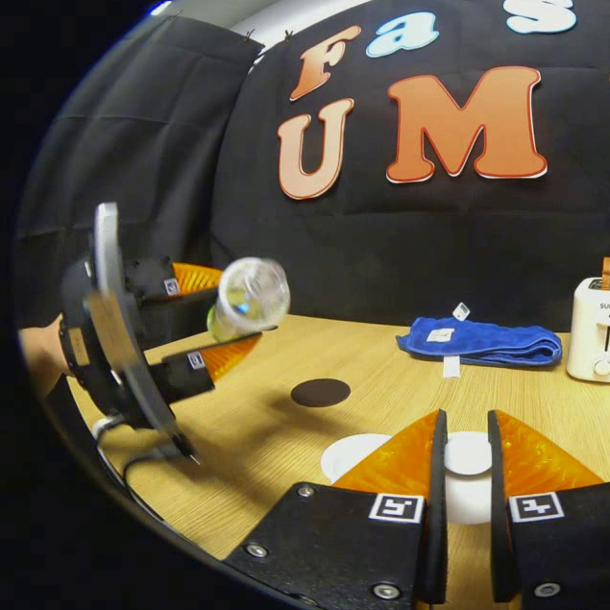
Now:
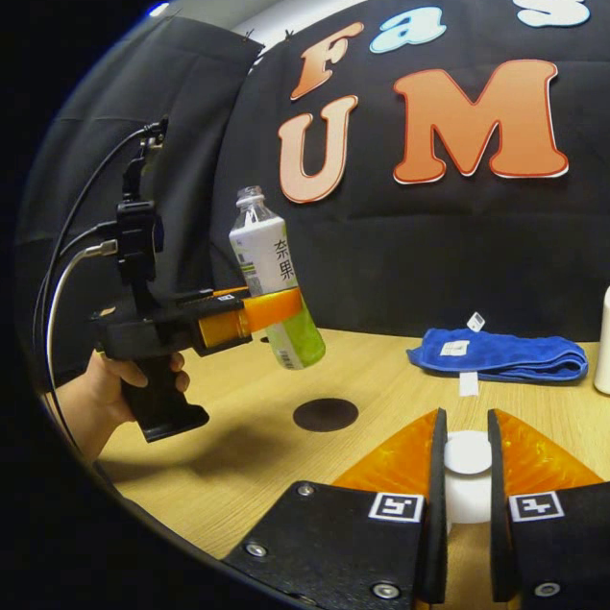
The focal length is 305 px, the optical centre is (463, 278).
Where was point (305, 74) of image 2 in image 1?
[304, 75]
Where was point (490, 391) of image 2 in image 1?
[470, 374]
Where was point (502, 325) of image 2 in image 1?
[485, 314]
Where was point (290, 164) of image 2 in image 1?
[289, 163]
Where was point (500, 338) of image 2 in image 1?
[483, 326]
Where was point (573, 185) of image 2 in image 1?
[552, 186]
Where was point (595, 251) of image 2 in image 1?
[572, 247]
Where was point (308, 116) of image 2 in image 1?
[307, 117]
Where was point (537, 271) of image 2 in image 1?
[517, 265]
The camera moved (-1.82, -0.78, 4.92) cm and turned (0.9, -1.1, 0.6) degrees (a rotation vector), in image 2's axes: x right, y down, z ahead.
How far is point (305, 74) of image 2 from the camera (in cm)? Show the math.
Match in image 1: (304, 75)
Lens distortion: too large to triangulate
Depth ≈ 64.5 cm
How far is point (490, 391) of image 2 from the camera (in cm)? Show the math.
Match in image 1: (470, 374)
Lens distortion: too large to triangulate
Depth ≈ 43.6 cm
